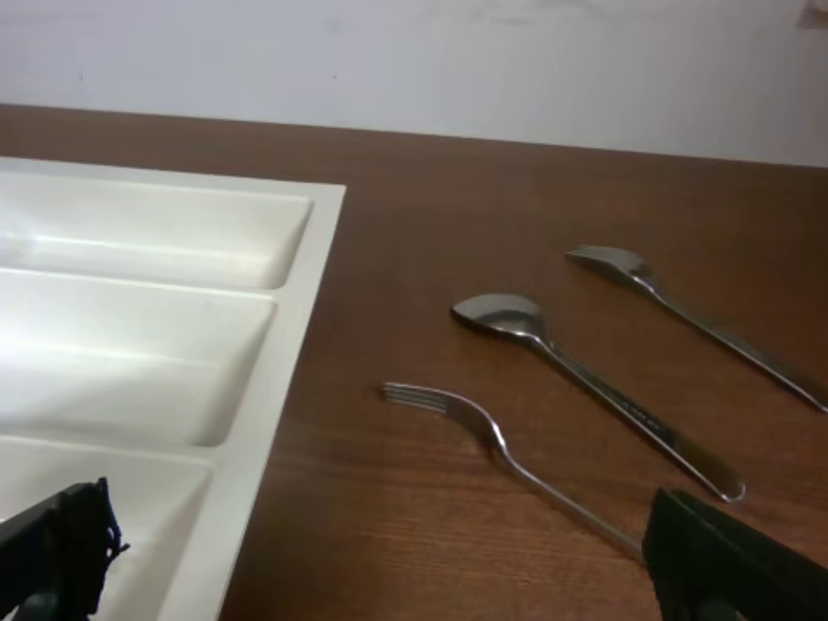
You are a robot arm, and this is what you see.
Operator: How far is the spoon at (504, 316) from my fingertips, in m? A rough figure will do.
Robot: The distance from the fingertips to the spoon at (504, 316) is 0.27 metres.
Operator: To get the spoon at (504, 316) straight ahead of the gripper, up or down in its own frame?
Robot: In the end effector's frame, the vertical direction toward the spoon at (504, 316) is down.
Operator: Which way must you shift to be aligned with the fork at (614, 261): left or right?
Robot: In the photo, the fork at (614, 261) is found to the right of the gripper.
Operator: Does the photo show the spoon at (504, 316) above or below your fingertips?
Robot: In the photo, the spoon at (504, 316) is above the fingertips.
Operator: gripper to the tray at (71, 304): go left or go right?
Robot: Horizontally, the tray at (71, 304) is offset from the gripper to the left.
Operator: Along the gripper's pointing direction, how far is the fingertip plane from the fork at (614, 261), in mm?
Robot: Ignoring sideways offset, the fork at (614, 261) is ahead of the fingertips along the tool axis by 310 millimetres.
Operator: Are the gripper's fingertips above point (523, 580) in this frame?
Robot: Yes.
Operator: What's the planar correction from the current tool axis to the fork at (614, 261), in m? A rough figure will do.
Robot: The alignment correction needed for the fork at (614, 261) in gripper coordinates is 0.17 metres to the right and 0.07 metres down.
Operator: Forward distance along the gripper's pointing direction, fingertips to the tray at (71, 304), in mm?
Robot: Moving straight along its axis, the tool tip reaches the level of the tray at (71, 304) after 209 millimetres.
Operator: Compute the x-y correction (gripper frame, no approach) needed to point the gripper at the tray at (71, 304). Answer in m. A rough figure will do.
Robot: To line the gripper up with the tray at (71, 304) in its own frame, it should move 0.17 metres to the left and 0.06 metres down.
